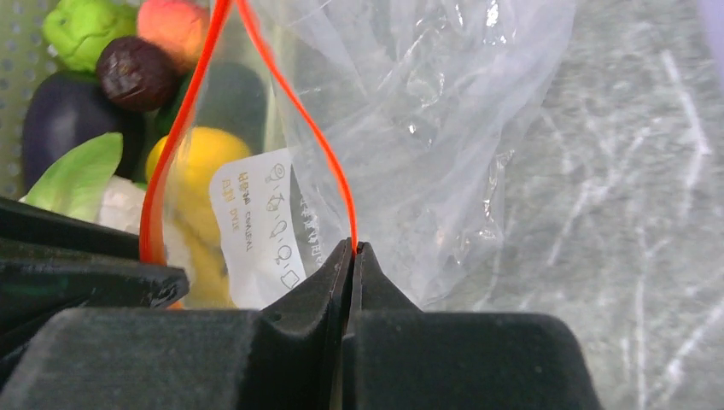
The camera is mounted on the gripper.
Which is further off, pixel (125,256) or pixel (29,149)? Reply in plain English.
Of pixel (125,256) and pixel (29,149), the one sitting further away is pixel (29,149).
Please give distance of pixel (125,256) from pixel (507,180). Reply in plain English.
Going straight from pixel (125,256) to pixel (507,180) covers 28.4 cm.
Which sits further from the lens, pixel (507,180) or pixel (102,86)? Reply in plain English.
Between pixel (102,86) and pixel (507,180), the one lying at greater depth is pixel (507,180).
How far would I have to move to get from pixel (46,32) to pixel (493,284) in a straight line? Reply in plain English.
Straight-line distance, pixel (46,32) to pixel (493,284): 40.7 cm.
